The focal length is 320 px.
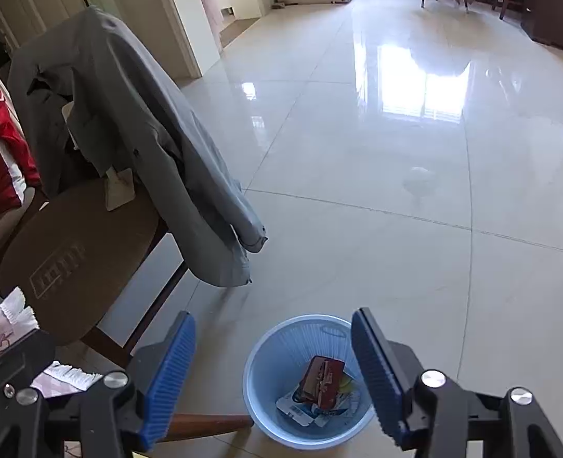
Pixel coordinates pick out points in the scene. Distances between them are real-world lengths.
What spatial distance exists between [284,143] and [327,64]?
2.489ft

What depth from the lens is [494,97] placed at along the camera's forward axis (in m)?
1.302

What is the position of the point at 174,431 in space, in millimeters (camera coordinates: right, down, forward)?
(-183, 349, 452)

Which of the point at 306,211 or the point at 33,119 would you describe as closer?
the point at 33,119

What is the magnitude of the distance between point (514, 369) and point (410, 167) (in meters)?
0.773

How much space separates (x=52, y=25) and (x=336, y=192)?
216.8 centimetres

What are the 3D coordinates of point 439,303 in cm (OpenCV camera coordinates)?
(43.4, 19.9, 78.6)

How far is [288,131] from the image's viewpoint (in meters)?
1.337

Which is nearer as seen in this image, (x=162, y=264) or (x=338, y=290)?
(x=338, y=290)

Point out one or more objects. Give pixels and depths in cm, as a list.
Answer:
- blue bin [264, 377]: 59.2 cm

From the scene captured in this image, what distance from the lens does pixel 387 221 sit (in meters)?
0.976

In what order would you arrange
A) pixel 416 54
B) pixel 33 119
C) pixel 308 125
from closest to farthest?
pixel 33 119 → pixel 308 125 → pixel 416 54

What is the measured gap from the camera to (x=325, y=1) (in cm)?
252.8

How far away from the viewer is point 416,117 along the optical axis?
4.165ft

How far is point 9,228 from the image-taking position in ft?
2.283

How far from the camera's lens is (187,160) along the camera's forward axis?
1.660 feet

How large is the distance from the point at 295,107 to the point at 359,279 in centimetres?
92.3

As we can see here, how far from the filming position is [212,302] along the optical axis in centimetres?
91.3
